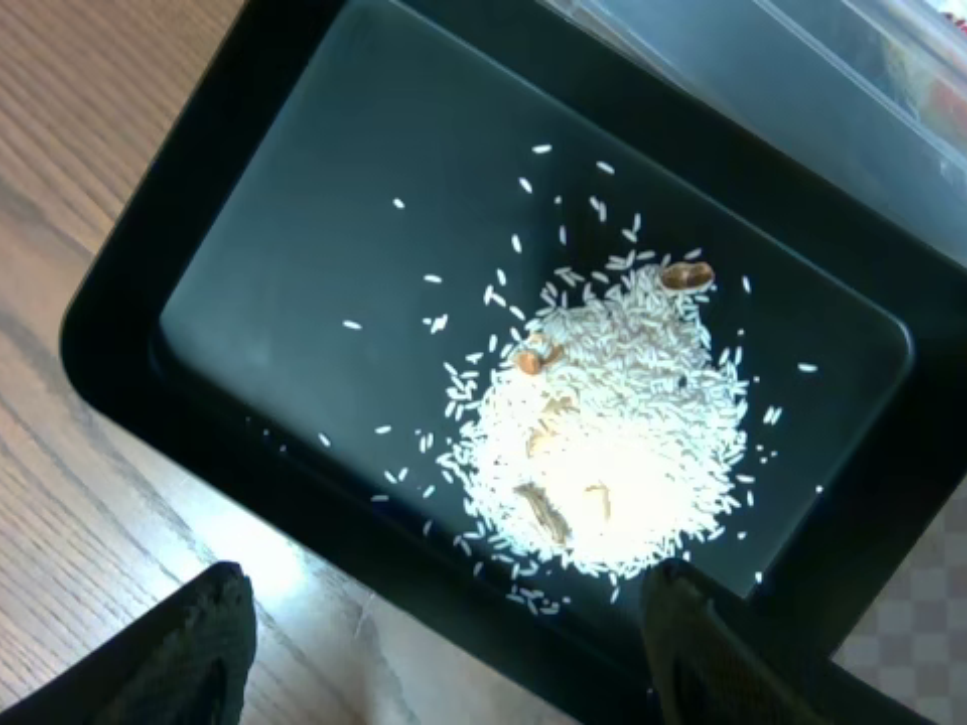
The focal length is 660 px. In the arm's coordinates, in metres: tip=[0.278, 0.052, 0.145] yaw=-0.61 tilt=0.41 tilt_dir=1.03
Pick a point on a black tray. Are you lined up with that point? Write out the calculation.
Black tray: pixel (315, 262)
Where the gripper would land: (452, 434)
Gap right in the image ≈ -0.052 m
Gap up in the image ≈ 0.065 m
Image right, in the arm's axes = (cos(yaw), sin(yaw)) = (cos(-0.61), sin(-0.61)) = (0.820, -0.573)
Image up, in the arm's axes = (-sin(yaw), cos(yaw)) = (0.573, 0.820)
Move = gap right × image right + gap up × image up = -0.052 × (0.820, -0.573) + 0.065 × (0.573, 0.820) = (-0.005, 0.083) m
Target = tip + move = (0.278, 0.052) + (-0.005, 0.083) = (0.273, 0.135) m
Length of the move = √((-0.005)² + 0.083²) = 0.083 m
Lined up (within 0.02 m)? 0.083 ≥ 0.02, so no
